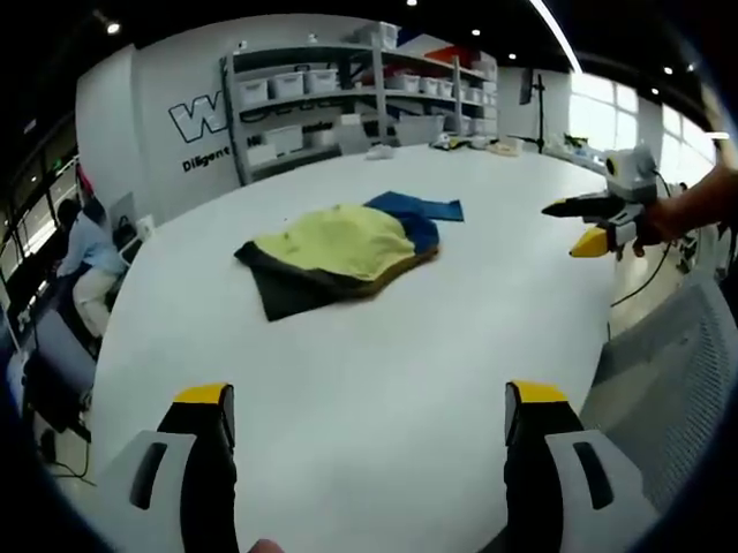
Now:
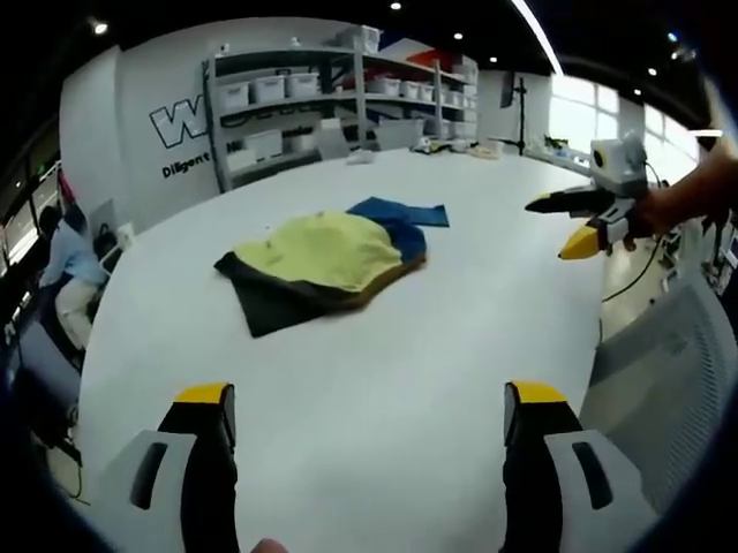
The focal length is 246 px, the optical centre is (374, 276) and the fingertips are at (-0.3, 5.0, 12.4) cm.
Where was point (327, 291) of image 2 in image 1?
[341, 279]
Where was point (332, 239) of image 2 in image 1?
[348, 231]
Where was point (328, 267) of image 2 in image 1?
[343, 258]
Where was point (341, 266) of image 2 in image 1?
[356, 257]
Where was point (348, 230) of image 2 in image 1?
[364, 223]
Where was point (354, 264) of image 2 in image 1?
[368, 255]
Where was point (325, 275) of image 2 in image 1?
[340, 265]
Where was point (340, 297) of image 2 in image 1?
[354, 285]
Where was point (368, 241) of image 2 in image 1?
[383, 233]
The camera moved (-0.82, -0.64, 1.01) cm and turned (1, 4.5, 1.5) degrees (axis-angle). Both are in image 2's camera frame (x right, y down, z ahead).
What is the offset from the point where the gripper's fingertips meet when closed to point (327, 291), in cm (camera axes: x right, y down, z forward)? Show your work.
In image 1: (341, 279)
Lens distortion: small
With the camera's turn undone = (341, 279) rotated by (-1, -4.5, -1.5) degrees = (321, 284)
Shift in y = 284 - 291 = -7 px, too small to triangulate
Estimated depth ≈ 29.0 cm
Right of the camera = (x - centre x) × depth / focal length = (327 - 374) × 29.0 / 246 = -5.5 cm
Down from the camera = (y - centre y) × depth / focal length = (291 - 276) × 29.0 / 246 = 1.8 cm
Offset = (right, down, depth) - fingertips = (-5.5, 1.8, 29.0) - (-0.3, 5.0, 12.4) = (-5.2, -3.2, 16.6) cm
Between the fingers? no
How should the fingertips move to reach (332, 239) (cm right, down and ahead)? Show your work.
In image 1: (348, 231)
Lens distortion: small
With the camera's turn undone = (348, 231) rotated by (-1, -4.5, -1.5) degrees = (327, 236)
Shift in x = 327 - 332 = -5 px, too small to triangulate
Estimated depth ≈ 34.8 cm
Right of the camera ≈ -6.0 cm
Down from the camera ≈ -5.4 cm
Offset = (right, down, depth) - fingertips = (-6.0, -5.4, 34.8) - (-0.3, 5.0, 12.4) = (-5.7, -10.4, 22.4) cm
Between the fingers? no
